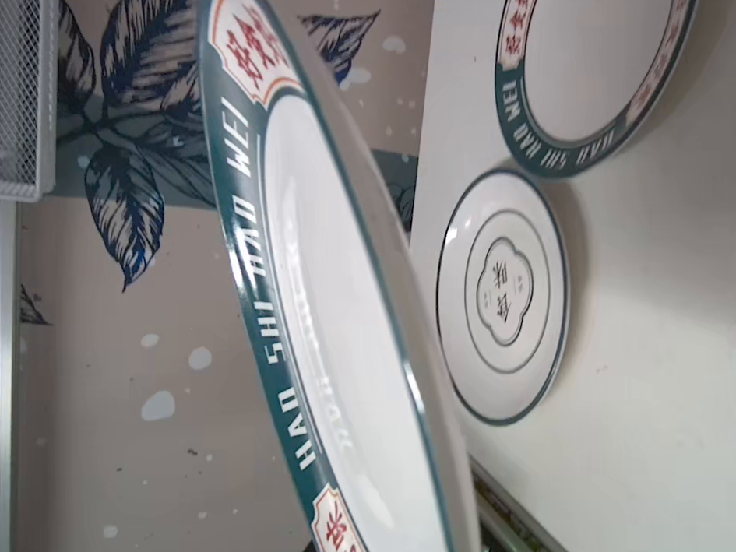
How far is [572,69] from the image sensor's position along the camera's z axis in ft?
1.093

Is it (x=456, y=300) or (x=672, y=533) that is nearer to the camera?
(x=672, y=533)

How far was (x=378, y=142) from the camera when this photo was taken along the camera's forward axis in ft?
2.067

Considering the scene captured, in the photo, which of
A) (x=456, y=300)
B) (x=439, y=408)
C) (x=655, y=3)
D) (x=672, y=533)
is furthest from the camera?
(x=456, y=300)

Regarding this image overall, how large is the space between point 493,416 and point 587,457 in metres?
0.094

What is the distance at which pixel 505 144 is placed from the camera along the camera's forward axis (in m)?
0.411

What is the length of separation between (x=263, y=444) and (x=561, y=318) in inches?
17.40

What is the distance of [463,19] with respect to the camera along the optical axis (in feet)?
1.592

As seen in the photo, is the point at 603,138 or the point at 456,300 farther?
the point at 456,300

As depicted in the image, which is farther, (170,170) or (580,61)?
(170,170)

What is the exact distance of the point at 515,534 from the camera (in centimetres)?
37.8

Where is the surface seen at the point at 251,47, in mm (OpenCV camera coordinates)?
(-28, -54, 144)

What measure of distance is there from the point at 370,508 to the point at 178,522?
0.541 metres

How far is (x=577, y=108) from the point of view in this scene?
325mm

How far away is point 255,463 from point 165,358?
15.6 cm

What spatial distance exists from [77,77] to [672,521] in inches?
23.05

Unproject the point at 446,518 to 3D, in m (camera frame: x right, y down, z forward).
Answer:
(0.011, 0.030, 0.069)

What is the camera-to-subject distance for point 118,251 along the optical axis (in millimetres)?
580

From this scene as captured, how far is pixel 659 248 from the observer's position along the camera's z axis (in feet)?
0.848

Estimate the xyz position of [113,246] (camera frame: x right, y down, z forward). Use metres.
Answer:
(-0.239, -0.026, 0.577)

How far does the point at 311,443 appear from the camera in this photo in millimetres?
212

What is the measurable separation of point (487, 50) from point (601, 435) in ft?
1.026

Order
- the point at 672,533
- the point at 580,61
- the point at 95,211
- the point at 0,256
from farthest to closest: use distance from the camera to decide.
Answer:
the point at 95,211, the point at 0,256, the point at 580,61, the point at 672,533
